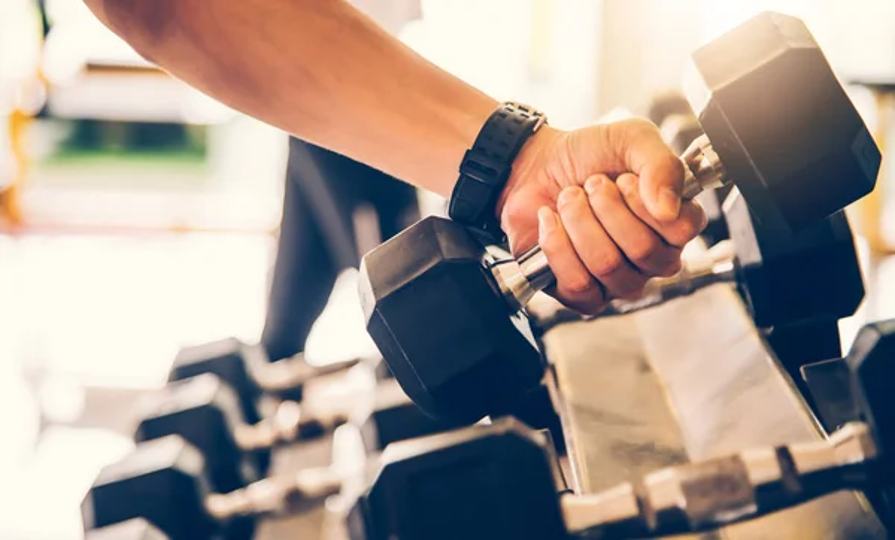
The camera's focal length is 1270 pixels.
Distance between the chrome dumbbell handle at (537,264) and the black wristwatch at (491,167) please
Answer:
approximately 6.8 centimeters
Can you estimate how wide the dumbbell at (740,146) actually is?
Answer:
approximately 12.7 centimeters
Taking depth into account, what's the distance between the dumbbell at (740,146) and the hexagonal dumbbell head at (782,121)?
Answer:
approximately 2.3 centimeters
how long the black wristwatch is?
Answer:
approximately 7.3 centimeters
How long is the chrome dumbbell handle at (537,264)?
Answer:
approximately 12.9 centimeters
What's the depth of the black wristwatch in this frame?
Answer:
approximately 69.1 centimeters
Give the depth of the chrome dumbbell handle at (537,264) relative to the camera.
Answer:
approximately 65.6 centimeters
